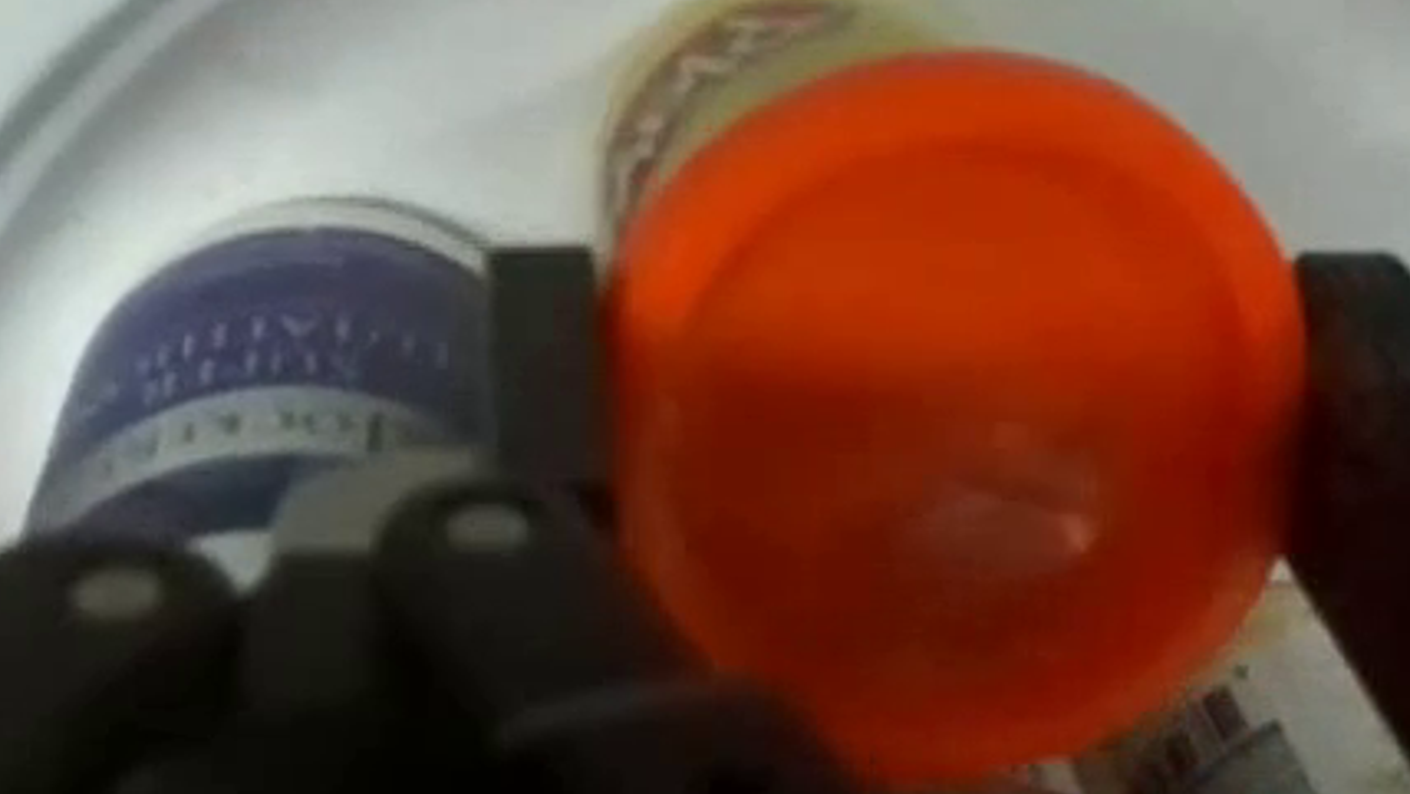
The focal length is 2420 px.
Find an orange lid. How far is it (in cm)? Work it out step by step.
Location: (947, 311)
Endpoints: (957, 51), (957, 779)
Apparent size = 779 − 51 = 728 px
Physical size ≈ 4.9 cm
Distance from the camera = focal length × physical size / apparent size = 2420 × 4.9 / 728 = 16.3 cm
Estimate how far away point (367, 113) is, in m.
0.208
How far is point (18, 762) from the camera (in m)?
0.104
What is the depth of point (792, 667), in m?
0.160
